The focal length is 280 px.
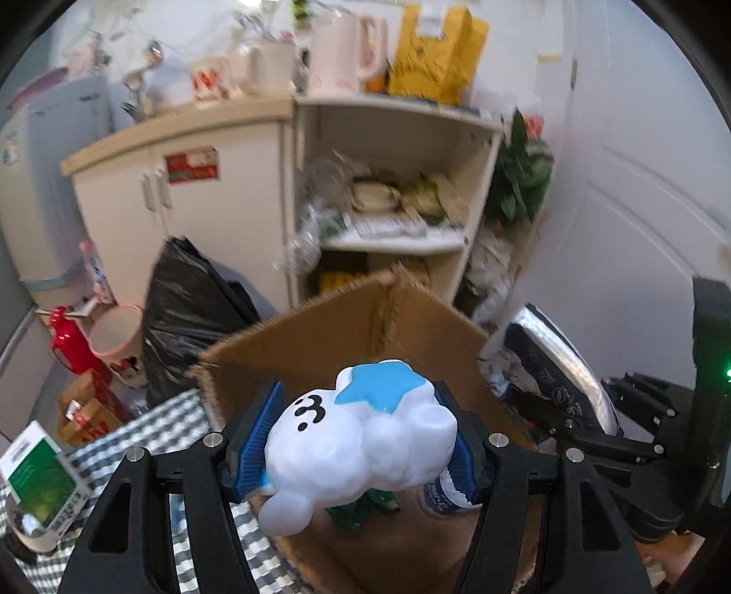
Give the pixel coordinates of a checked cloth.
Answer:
(178, 421)

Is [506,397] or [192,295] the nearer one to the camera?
[506,397]

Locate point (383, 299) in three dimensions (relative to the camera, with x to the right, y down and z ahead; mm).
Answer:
(30, -16, 303)

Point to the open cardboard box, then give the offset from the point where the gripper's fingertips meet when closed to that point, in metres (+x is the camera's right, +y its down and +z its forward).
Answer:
(329, 334), offset (-0.026, -0.014, 0.153)

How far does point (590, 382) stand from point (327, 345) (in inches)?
9.53

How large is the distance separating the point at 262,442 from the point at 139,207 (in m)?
0.77

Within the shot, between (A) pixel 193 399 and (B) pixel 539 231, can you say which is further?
(B) pixel 539 231

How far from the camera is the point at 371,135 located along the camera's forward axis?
812 mm

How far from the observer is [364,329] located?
12.72 inches

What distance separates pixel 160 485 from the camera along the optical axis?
5.8cm

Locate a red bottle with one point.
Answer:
(68, 337)

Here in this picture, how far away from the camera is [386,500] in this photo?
23.2cm

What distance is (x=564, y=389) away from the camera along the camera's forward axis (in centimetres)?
12.0

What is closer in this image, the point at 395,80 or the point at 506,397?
the point at 506,397

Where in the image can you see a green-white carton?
(41,479)

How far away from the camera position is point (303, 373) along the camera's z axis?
293 millimetres

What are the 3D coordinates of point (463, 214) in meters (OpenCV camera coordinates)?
(0.302, -0.276, 0.703)

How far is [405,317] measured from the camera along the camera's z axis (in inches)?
12.41

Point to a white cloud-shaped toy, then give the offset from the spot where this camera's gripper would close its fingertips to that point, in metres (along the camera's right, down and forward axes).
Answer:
(361, 453), offset (0.002, 0.005, -0.057)

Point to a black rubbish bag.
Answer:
(192,310)

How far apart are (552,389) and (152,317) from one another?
813 mm

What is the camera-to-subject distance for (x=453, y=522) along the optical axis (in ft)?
0.74

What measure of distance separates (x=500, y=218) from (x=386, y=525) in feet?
2.76
